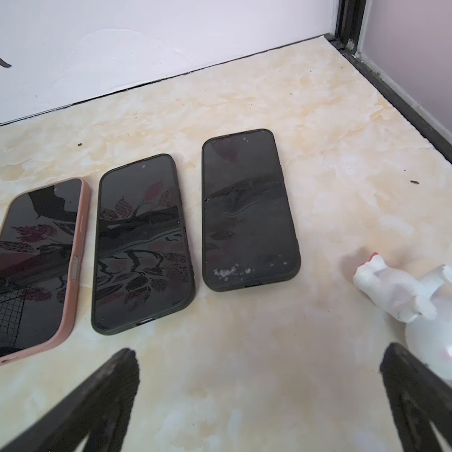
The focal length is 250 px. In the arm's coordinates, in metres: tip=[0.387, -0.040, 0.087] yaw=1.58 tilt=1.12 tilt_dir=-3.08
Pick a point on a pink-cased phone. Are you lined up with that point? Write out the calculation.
Pink-cased phone: at (25, 274)
Spot straight below the gripper: (270, 382)
Offset right in the image ≈ -0.189 m
Offset up in the image ≈ 0.071 m
Image right, in the arm's axes = (cos(yaw), sin(yaw)) = (cos(1.58), sin(1.58)) = (-0.009, 1.000)
Image up, in the arm's axes = (-sin(yaw), cos(yaw)) = (-1.000, -0.009)
Move = offset right · image right + offset up · image up = -0.189 · (-0.009, 1.000) + 0.071 · (-1.000, -0.009) = (-0.069, -0.190) m
Goal = tip + move = (0.387, -0.040) + (-0.069, -0.190) = (0.318, -0.230) m
Distance to move = √((-0.069)² + (-0.190)²) = 0.202 m
Lined up (within 0.02 m)? 0.202 ≥ 0.02, so no
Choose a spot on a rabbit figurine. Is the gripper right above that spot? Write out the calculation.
Rabbit figurine: at (447, 332)
Spot straight below the gripper: (270, 382)
Offset right in the image ≈ 0.094 m
Offset up in the image ≈ 0.015 m
Image right, in the arm's axes = (cos(yaw), sin(yaw)) = (cos(1.58), sin(1.58)) = (-0.009, 1.000)
Image up, in the arm's axes = (-sin(yaw), cos(yaw)) = (-1.000, -0.009)
Move = offset right · image right + offset up · image up = 0.094 · (-0.009, 1.000) + 0.015 · (-1.000, -0.009) = (-0.016, 0.094) m
Goal = tip + move = (0.387, -0.040) + (-0.016, 0.094) = (0.371, 0.054) m
Distance to move = √((-0.016)² + 0.094²) = 0.095 m
Lined up (within 0.02 m)? 0.095 ≥ 0.02, so no
